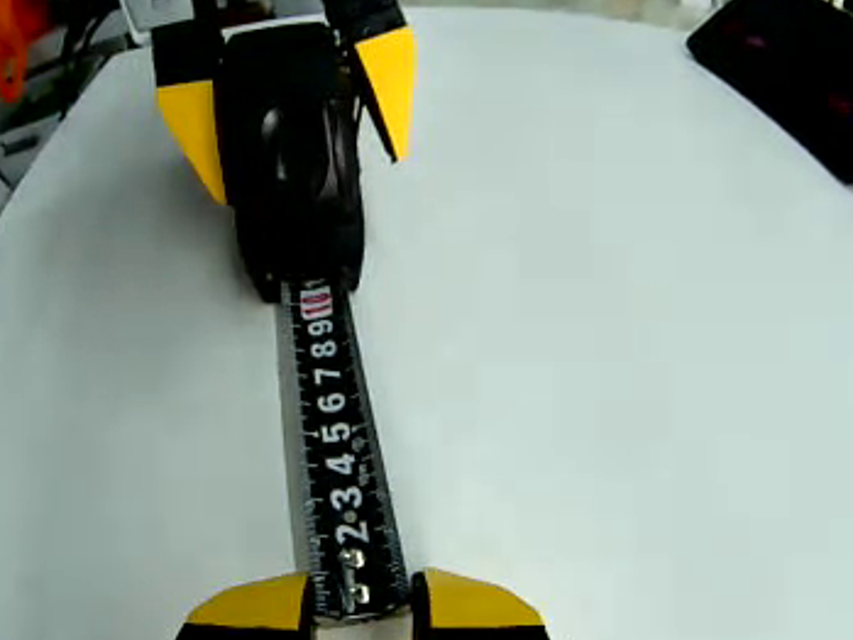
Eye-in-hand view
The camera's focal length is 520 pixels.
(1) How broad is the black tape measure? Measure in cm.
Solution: 2.3 centimeters
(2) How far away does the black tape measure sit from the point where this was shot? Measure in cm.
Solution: 12.5 centimeters
